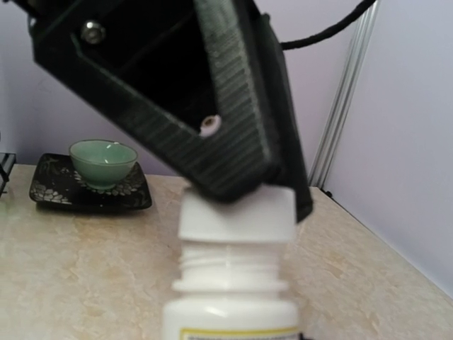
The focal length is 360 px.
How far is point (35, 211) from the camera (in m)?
0.511
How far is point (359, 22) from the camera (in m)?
0.817
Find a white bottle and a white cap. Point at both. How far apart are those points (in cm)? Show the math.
White bottle: pixel (230, 286), depth ~ 7.6 cm
White cap: pixel (262, 217), depth ~ 7.9 cm
Gap across the image ~ 1.6 cm
Depth gap = 7.9 - 7.6 = 0.3 cm
Straight-line distance = sqrt(gap across the image**2 + depth gap**2) = sqrt(1.6**2 + 0.3**2) = 1.6 cm
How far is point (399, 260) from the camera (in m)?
0.638
